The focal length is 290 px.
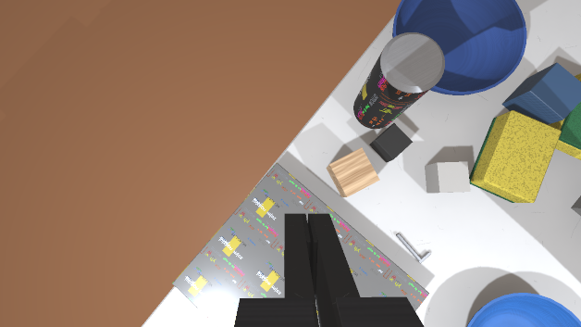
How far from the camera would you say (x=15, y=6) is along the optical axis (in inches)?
51.44

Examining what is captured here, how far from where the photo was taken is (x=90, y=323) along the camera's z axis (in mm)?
1134

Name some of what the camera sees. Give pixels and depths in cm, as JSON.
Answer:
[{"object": "can", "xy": [399, 79], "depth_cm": 23.9}, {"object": "sponge", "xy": [514, 157], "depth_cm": 32.7}, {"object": "hex key", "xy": [412, 250], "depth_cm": 34.7}, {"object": "cube", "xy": [352, 173], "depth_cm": 32.4}, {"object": "bowl", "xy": [468, 38], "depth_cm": 37.5}, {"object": "box", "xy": [260, 254], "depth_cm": 33.0}]

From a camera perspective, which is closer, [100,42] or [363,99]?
[363,99]

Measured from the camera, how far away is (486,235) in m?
0.351

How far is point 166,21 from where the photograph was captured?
127.4 centimetres

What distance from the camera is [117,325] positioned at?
44.47 inches

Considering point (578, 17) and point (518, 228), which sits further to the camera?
point (578, 17)

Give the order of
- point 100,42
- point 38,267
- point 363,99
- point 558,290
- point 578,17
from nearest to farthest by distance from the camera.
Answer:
point 363,99 → point 558,290 → point 578,17 → point 38,267 → point 100,42

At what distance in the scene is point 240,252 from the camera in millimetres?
331

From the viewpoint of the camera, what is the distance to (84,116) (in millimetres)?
1235

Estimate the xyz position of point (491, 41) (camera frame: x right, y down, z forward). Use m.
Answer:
(0.248, -0.150, 0.361)

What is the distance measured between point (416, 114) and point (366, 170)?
0.113 m

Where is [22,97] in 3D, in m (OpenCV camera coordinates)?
(-1.143, -0.281, 1.254)

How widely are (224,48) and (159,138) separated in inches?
18.33

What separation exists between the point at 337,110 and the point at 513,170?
0.208 m

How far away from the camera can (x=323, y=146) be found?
0.370 metres

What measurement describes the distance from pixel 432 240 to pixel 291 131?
2.921 ft
